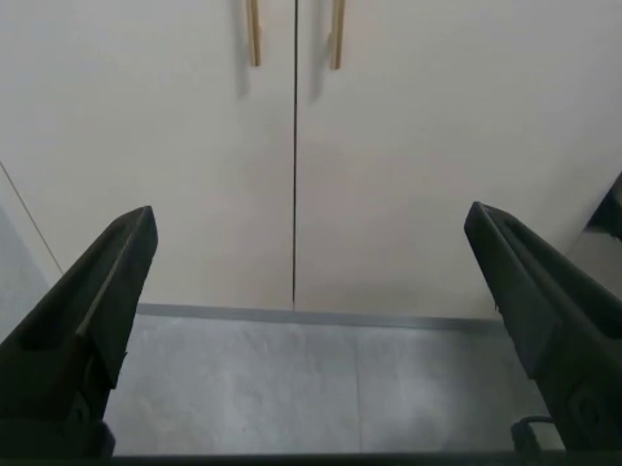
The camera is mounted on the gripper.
(1) What's the distance to the closed cabinet doors near column 414, row 155 from the camera position?
Solution: 0.514 m
(2) I want to know how far the floor near column 298, row 388 is from the camera.
Solution: 0.730 m
(3) In this picture, how far from the camera is point column 201, row 388?
Solution: 0.720 m
(4) i need the depth for point column 276, row 408
Solution: 0.707 m
(5) Please tell me the depth of point column 521, row 210 as seen from the camera.
Solution: 0.573 m
